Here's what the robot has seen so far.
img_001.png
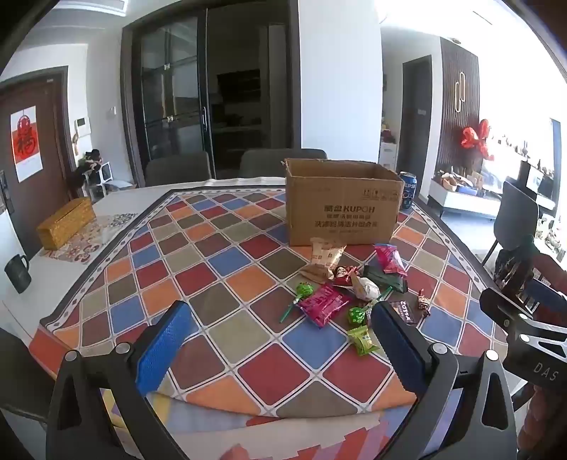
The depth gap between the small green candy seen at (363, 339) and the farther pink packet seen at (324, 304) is 5.5 cm.
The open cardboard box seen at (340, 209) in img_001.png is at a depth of 39.9 cm.
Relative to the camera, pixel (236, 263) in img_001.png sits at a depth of 41.1 cm.
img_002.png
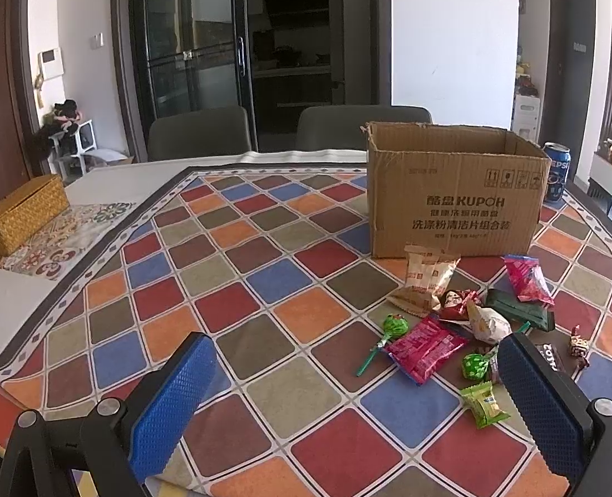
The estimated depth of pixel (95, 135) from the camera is 184.6 cm.
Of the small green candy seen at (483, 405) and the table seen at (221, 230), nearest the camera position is the small green candy.
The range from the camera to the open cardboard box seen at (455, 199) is 38.0 cm.
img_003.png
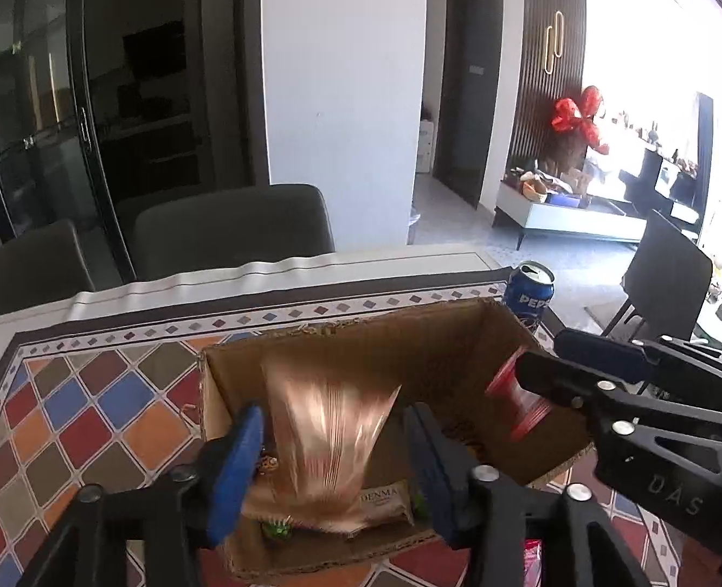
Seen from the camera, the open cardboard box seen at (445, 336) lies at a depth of 26.8 cm.
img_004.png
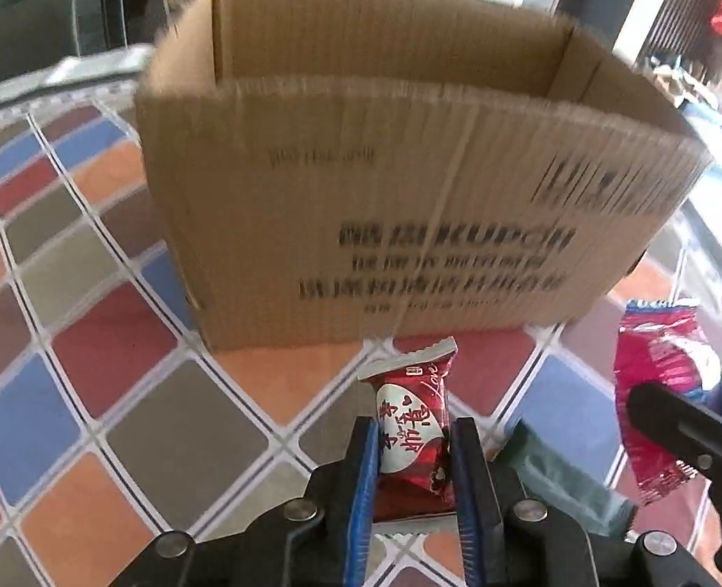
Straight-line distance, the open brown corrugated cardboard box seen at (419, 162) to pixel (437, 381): 7.1 cm.
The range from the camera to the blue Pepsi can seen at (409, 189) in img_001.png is 55.8 cm.
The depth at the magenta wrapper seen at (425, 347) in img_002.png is 29.9 cm.
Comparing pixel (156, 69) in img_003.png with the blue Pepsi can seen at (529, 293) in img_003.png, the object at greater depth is pixel (156, 69) in img_003.png.
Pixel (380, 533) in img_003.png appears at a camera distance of 22.9 cm.
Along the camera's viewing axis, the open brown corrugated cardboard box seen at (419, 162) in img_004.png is 13.3 cm out.
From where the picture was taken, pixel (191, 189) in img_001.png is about 79.5 cm away.
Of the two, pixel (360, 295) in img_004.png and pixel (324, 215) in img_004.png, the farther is pixel (360, 295) in img_004.png.
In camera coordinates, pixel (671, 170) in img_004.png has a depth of 14.0 cm.
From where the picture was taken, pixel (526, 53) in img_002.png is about 287.9 cm away.
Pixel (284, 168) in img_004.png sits 12.9 cm from the camera.
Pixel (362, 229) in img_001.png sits 42.5 cm from the camera.
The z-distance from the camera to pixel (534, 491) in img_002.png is 16.6 cm.
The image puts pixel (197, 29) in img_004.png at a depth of 16.4 cm.
